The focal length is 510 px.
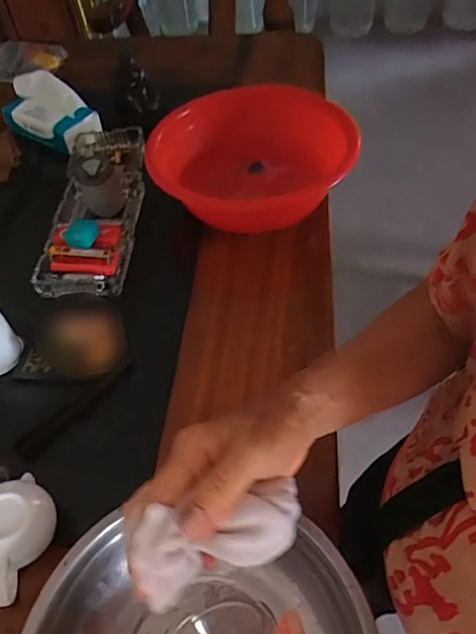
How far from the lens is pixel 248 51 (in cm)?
110.2

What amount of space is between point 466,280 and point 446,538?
18.1 centimetres

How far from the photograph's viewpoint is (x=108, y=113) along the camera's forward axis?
3.057ft

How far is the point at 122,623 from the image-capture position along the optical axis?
431 millimetres

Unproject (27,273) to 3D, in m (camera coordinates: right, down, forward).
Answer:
(-0.312, -0.065, 0.755)

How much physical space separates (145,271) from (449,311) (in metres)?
0.471

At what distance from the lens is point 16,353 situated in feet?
2.108

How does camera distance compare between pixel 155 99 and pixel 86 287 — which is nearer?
pixel 86 287

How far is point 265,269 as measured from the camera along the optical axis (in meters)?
0.729

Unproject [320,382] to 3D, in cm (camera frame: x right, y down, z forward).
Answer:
(5.3, 4.2, 32.8)

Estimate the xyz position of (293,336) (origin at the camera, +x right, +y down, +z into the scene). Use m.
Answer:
(0.070, 0.024, 0.640)

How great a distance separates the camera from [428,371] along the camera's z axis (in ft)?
1.241

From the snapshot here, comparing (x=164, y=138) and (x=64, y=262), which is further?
(x=164, y=138)

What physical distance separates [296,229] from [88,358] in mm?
350

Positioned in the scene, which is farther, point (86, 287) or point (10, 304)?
point (10, 304)

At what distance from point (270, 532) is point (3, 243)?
2.143ft

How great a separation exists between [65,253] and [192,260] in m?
0.180

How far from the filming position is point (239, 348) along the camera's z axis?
612mm

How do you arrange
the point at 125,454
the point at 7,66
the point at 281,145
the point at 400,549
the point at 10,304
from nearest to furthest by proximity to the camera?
the point at 400,549 < the point at 125,454 < the point at 10,304 < the point at 281,145 < the point at 7,66

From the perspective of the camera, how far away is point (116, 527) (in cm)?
43.2

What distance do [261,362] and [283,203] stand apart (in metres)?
0.214

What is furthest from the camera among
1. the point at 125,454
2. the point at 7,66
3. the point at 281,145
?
the point at 7,66

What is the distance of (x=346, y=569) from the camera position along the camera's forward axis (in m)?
0.392
